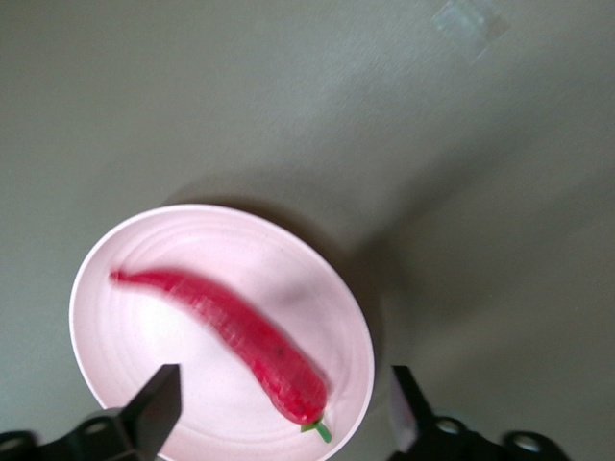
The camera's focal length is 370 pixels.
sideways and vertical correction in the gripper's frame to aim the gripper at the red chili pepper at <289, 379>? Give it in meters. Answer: left: 0.002 meters, down: 0.031 meters
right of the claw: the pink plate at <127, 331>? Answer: no
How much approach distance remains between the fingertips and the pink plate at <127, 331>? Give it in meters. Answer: approx. 0.092 meters
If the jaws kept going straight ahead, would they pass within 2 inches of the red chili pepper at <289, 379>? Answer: yes
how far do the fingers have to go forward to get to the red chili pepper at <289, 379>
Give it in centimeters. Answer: approx. 5.7 centimeters
